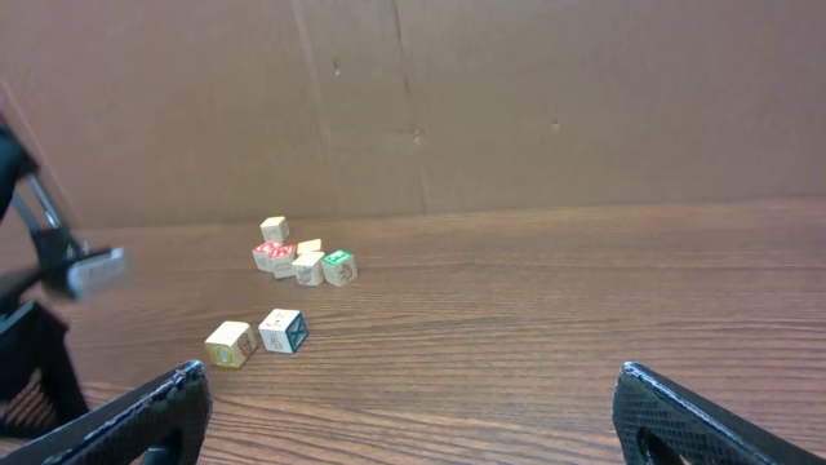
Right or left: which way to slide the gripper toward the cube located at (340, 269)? Left
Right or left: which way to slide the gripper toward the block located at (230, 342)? Left
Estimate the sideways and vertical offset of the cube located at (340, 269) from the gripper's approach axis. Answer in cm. Left by 8 cm; down by 17 cm
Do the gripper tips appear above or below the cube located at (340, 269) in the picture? Below
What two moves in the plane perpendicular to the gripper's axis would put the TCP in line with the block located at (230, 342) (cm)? Left by 17 cm; down by 18 cm
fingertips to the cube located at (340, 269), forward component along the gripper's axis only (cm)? 36 cm
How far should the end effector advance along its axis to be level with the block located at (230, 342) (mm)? 234 mm
